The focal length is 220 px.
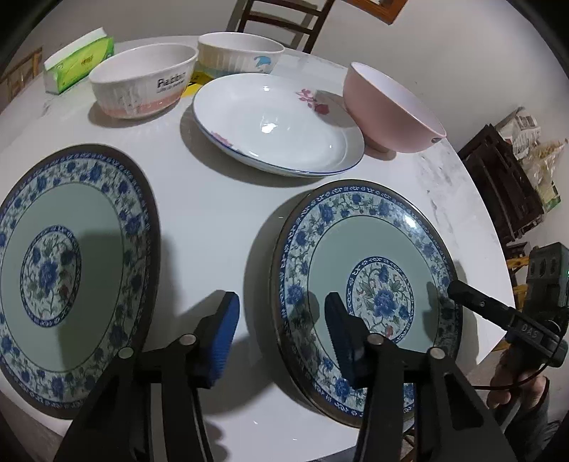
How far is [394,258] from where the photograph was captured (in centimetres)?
17.4

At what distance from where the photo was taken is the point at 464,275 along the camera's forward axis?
217 millimetres

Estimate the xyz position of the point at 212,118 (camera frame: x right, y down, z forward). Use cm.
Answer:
(-6.5, -11.4, 17.2)

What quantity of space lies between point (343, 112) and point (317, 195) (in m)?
0.143

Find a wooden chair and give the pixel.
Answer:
(284, 24)

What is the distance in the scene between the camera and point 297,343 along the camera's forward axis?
4.35 inches

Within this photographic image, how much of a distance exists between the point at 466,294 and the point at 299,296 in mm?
155

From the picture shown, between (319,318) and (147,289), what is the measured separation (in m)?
0.101

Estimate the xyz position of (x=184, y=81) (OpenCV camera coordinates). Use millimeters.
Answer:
(-94, -152, 151)

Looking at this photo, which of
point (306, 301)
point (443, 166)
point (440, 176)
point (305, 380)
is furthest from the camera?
point (443, 166)

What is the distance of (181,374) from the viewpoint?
5.6cm

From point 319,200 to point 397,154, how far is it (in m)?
0.214

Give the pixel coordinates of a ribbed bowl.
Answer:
(238,53)

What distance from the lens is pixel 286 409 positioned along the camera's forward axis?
10.5cm

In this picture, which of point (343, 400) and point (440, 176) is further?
point (440, 176)

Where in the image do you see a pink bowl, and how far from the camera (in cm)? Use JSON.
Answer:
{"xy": [391, 110], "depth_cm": 17.2}

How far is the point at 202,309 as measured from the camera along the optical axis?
11.8 centimetres

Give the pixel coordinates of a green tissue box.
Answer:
(78, 60)

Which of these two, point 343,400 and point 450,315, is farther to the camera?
point 450,315

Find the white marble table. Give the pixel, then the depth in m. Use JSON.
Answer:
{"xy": [213, 213], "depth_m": 0.146}

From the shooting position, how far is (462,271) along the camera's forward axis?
21.9cm

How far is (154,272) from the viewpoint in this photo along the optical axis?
97 mm
